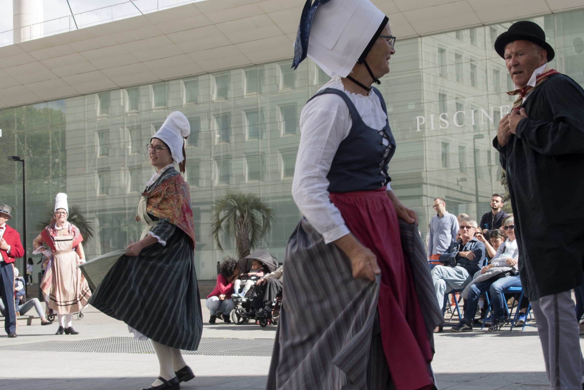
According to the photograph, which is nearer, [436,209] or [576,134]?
[576,134]

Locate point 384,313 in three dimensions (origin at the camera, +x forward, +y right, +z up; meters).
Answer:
(2.93, 0.31, -0.40)

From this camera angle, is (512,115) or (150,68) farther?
(150,68)

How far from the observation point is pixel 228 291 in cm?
1466

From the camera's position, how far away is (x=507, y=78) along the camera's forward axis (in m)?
28.7

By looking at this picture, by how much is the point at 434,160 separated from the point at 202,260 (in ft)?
35.8

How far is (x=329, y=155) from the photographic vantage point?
10.00 ft

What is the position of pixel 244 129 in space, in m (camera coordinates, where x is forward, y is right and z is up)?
(35.55, -1.94, 2.66)

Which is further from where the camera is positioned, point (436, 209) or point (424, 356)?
point (436, 209)

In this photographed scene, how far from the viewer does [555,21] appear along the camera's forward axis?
93.0 feet

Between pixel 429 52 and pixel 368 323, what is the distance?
2878cm

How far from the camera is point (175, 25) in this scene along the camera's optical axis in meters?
34.4

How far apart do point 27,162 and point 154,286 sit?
3767 centimetres

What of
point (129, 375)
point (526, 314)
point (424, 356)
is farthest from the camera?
point (526, 314)

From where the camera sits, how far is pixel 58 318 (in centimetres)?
1297

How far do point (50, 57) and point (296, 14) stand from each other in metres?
12.6

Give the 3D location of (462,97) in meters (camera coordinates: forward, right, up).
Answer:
(30.14, 5.90, 3.36)

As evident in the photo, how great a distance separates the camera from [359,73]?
3.22 metres

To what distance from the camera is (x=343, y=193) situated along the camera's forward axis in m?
3.12

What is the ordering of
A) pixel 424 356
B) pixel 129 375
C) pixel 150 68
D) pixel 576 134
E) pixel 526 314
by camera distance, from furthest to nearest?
1. pixel 150 68
2. pixel 526 314
3. pixel 129 375
4. pixel 576 134
5. pixel 424 356

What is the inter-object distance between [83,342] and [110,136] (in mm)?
29669

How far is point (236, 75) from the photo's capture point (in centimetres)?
3569

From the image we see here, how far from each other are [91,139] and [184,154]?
34687 millimetres
